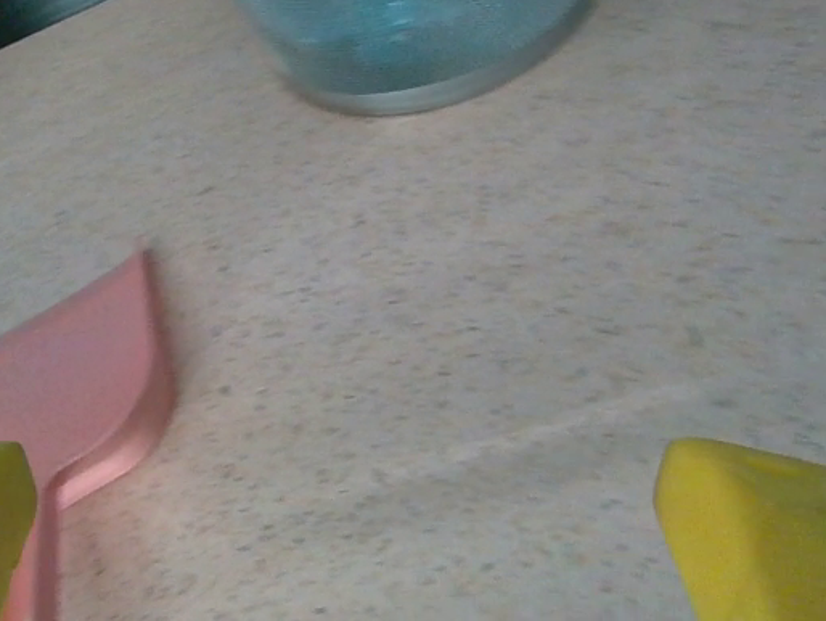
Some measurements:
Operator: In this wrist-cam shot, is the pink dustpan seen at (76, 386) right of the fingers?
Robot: Nope.
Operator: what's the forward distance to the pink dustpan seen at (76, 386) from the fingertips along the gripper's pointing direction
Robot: 7.1 inches along the approach axis.
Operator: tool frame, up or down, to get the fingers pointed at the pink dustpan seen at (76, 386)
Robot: Move down.
